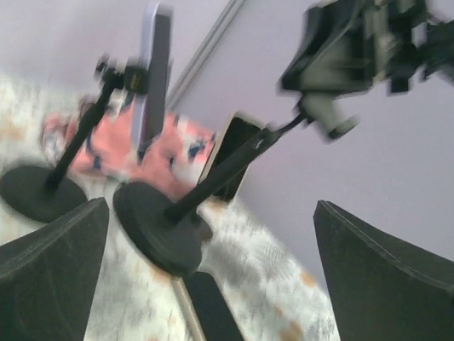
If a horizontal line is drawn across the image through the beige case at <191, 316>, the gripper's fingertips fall above it.
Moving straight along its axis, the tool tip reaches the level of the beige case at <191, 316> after 58 millimetres.
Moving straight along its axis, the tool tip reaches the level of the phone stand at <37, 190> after 174 millimetres.
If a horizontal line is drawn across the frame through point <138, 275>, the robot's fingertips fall above it.
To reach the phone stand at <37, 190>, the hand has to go left.
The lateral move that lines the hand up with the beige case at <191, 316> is 31 millimetres left.
